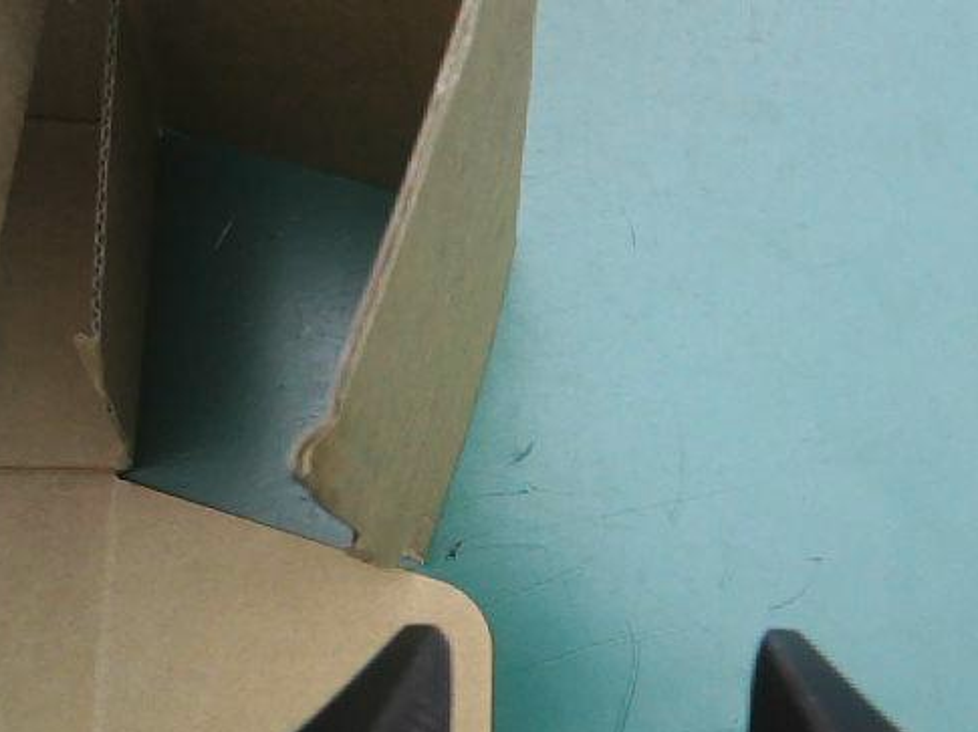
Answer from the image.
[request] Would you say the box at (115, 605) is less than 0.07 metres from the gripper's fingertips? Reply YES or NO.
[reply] NO
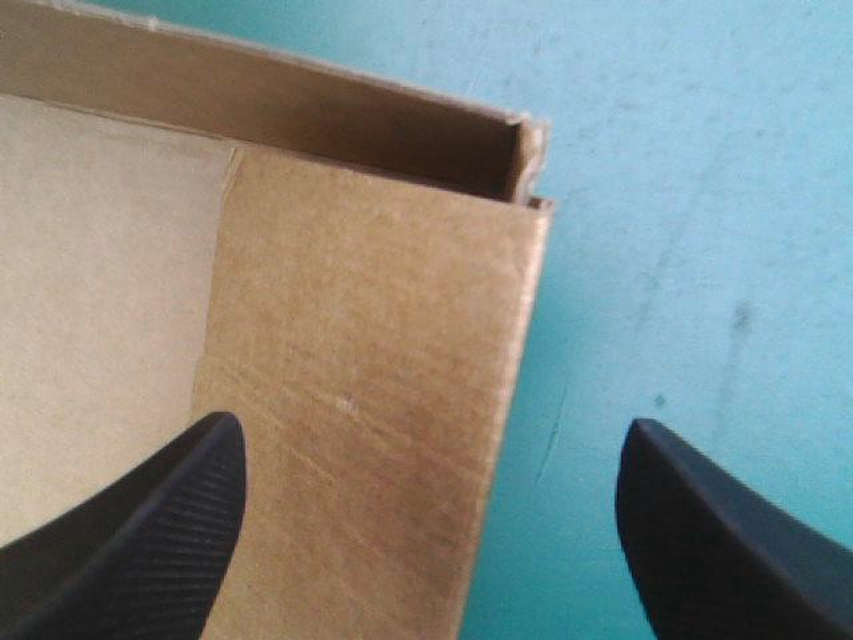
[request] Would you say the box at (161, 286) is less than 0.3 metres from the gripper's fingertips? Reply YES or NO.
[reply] YES
